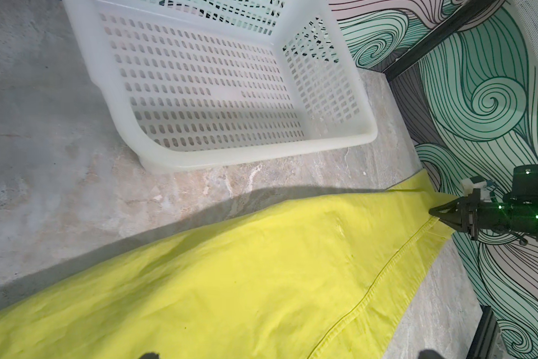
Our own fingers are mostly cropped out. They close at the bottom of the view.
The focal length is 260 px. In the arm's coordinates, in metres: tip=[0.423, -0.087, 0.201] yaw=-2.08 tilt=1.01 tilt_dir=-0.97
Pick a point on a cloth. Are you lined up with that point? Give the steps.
Cloth: pixel (244, 298)
Spot straight below the gripper: (171, 340)
Offset right in the picture ≈ 0.071 m
Offset up in the picture ≈ 0.039 m
Picture right, in the arm's axes = (cos(yaw), sin(yaw)) = (cos(-2.08), sin(-2.08)) = (-0.487, -0.873)
Picture up, in the arm's axes = (-sin(yaw), cos(yaw)) = (0.873, -0.487)
Move = offset right × picture right + offset up × picture up = 0.071 × (-0.487, -0.873) + 0.039 × (0.873, -0.487) = (-0.001, -0.081) m
Target = tip + move = (0.423, -0.087) + (-0.001, -0.081) = (0.422, -0.168) m
Length of the move = √((-0.001)² + (-0.081)²) = 0.081 m
Lined up (within 0.02 m)? 0.081 ≥ 0.02, so no
